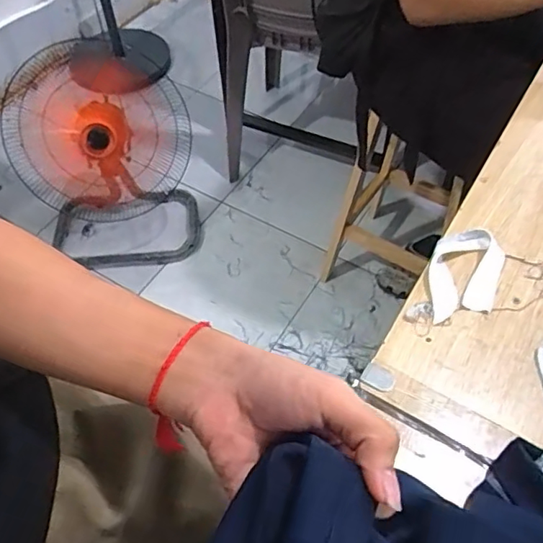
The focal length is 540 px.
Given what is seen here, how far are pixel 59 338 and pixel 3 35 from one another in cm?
210.0

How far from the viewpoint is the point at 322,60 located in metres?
1.027

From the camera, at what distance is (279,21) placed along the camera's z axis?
1420 millimetres

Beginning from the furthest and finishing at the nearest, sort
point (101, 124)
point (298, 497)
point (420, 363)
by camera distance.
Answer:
point (101, 124), point (420, 363), point (298, 497)

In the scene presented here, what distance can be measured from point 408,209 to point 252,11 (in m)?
0.729

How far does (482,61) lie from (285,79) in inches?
66.32

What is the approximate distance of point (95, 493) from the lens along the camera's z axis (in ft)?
1.324

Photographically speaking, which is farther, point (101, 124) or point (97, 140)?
point (97, 140)

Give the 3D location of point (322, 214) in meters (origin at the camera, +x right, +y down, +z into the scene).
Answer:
(0.158, -0.178, 1.680)

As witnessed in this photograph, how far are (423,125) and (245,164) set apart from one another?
1.133 metres

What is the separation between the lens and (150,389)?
0.332 m

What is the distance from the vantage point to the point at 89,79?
214.4 cm

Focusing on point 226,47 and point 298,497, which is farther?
point 226,47

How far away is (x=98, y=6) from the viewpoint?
2.129 meters

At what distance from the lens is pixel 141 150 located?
1787mm

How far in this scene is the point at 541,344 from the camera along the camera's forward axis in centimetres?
49.6

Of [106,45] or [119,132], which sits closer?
[119,132]

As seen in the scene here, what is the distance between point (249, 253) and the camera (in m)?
1.622

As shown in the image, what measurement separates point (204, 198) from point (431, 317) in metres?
1.334

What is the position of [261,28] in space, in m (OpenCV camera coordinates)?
(-0.028, -0.655, 1.453)

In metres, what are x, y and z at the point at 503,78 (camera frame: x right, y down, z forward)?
(0.338, -0.283, 0.788)

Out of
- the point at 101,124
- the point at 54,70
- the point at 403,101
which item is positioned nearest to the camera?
the point at 403,101

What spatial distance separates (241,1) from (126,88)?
91.3 centimetres
